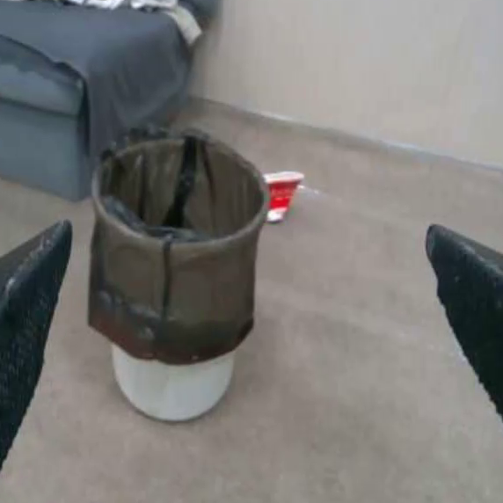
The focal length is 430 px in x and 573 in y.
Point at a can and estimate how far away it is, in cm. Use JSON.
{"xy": [173, 269], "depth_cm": 49.2}
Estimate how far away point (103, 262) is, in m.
0.542
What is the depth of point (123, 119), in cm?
105.2
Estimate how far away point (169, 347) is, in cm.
53.2
